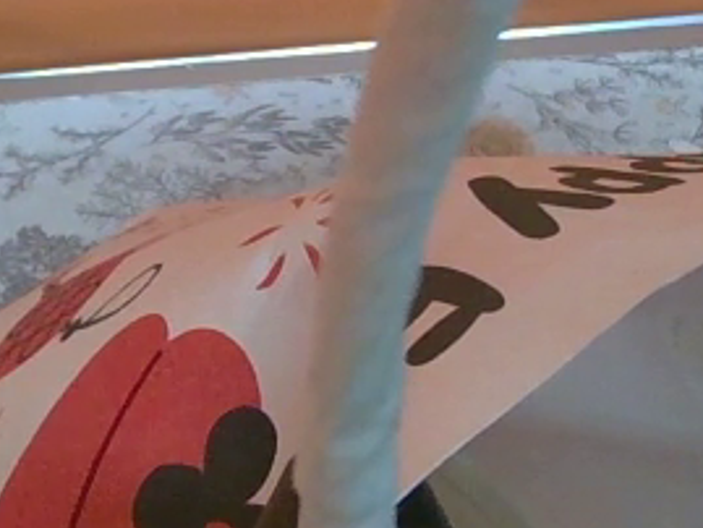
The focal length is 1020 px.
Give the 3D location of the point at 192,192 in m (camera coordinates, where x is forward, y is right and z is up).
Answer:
(0.461, -0.072, 0.033)

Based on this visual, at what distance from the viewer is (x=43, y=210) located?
45.0 cm

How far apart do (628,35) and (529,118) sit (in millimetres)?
98

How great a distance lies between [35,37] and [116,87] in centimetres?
5.5

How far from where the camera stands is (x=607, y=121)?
0.502 meters

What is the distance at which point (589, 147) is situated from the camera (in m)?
0.490

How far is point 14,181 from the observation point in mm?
460

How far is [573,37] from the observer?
0.546m

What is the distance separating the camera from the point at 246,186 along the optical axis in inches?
18.29

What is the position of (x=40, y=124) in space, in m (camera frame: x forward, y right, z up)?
(0.483, -0.150, 0.068)

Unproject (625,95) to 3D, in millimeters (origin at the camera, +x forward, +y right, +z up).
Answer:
(514, 139, 86)

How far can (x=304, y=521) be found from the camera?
7.8cm

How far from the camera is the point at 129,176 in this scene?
1.525 ft

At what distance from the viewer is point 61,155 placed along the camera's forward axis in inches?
18.54
